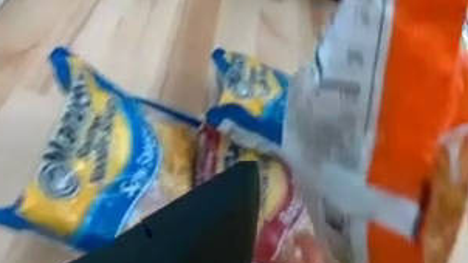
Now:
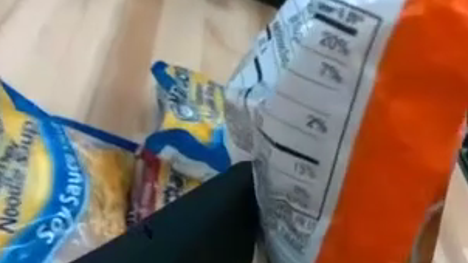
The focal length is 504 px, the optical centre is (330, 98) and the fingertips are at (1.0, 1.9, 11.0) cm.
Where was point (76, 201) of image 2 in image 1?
[151, 164]
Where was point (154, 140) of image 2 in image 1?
[214, 113]
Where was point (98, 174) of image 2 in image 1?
[168, 143]
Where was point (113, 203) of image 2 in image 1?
[181, 167]
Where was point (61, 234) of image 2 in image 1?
[139, 189]
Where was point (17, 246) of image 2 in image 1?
[106, 196]
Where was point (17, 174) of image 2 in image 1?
[103, 140]
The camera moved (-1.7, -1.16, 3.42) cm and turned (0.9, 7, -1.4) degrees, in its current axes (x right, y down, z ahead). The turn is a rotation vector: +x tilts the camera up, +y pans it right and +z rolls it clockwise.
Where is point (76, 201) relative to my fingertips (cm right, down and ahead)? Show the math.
In image 1: (151, 164)
Lens distortion: small
With the camera's turn undone = (151, 164) rotated by (-0.9, -7, 1.4) degrees = (76, 170)
Disparity in y = 170 - 201 = -31 px
Pixels from centre = 170 - 98 = 72 px
Depth = (focal length * move down - pixels from centre * move ahead) / disparity = (504 * (-1.16) - 72 * 3.42) / (-31) = (-584.64 - 246.24) / (-31) = -830.88 / (-31) = 26.8 cm
Right of the camera: about -13.6 cm
Down from the camera: about 5.6 cm
From the fingertips = (right, down, depth) - fingertips = (-13.6, 5.6, 26.8) - (1.0, 1.9, 11.0) = (-14.6, 3.7, 15.8) cm
Is that point where the fingertips would close? no
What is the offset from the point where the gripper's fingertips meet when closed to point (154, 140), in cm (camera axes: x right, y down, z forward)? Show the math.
In image 1: (214, 113)
Lens distortion: small
With the camera's turn undone = (214, 113) rotated by (-0.9, -7, 1.4) degrees = (146, 118)
Disparity in y = 118 - 140 = -22 px
Pixels from centre = 118 - 98 = 20 px
Depth = (focal length * move down - pixels from centre * move ahead) / disparity = (504 * (-1.16) - 20 * 3.42) / (-22) = (-584.64 - 68.4) / (-22) = -653.04 / (-22) = 29.7 cm
Right of the camera = (x - centre x) * depth / focal length = (154 - 330) * 29.7 / 504 = -10.4 cm
Down from the camera = (y - centre y) * depth / focal length = (140 - 98) * 29.7 / 504 = 2.5 cm
From the fingertips = (right, down, depth) - fingertips = (-10.4, 2.5, 29.7) - (1.0, 1.9, 11.0) = (-11.4, 0.6, 18.7) cm
Is that point where the fingertips would close? no
